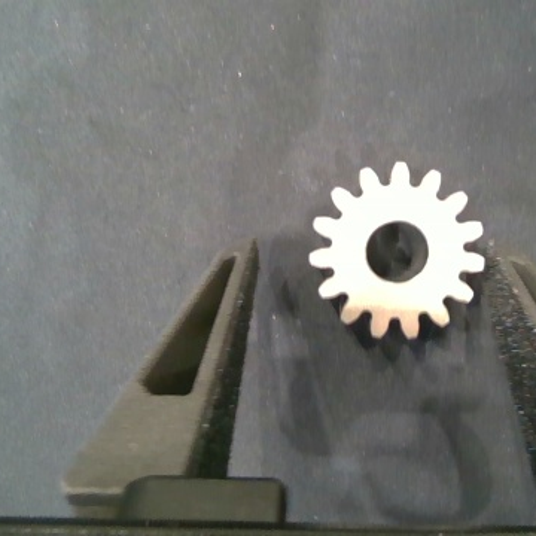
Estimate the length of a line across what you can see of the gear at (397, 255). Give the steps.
Physical size ~ 3.7 cm
Edge pixels: (395, 317), (401, 162)
Size in the image = sqrt((401 - 395)**2 + (317 - 162)**2) = 155 px
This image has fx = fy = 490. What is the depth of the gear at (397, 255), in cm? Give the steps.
Distance from the camera = focal length * physical size / size in the image = 490 * 3.7 / 155 = 11.7 cm
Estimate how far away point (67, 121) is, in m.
0.14
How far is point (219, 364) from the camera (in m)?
0.08
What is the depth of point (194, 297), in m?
0.10
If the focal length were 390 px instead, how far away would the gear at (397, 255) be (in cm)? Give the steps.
Distance from the camera = focal length * physical size / size in the image = 390 * 3.7 / 155 = 9.3 cm
